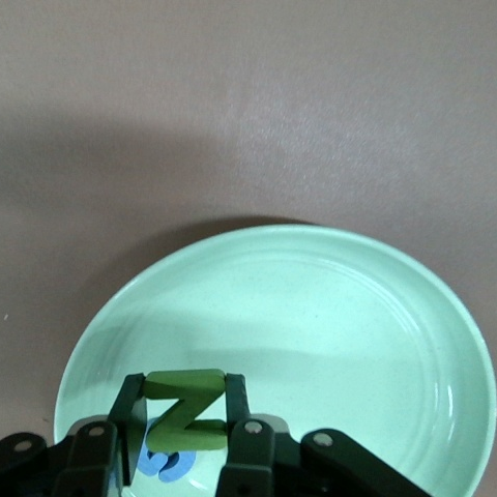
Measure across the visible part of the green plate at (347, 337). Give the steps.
Actual size ≈ 17.1 cm
Edge pixels: (94, 320), (493, 378)
Apparent size = √((493 − 94)² + (378 − 320)²) = 403 px
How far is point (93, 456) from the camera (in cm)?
10.3
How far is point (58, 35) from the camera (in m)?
0.161
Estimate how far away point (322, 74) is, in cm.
16.6
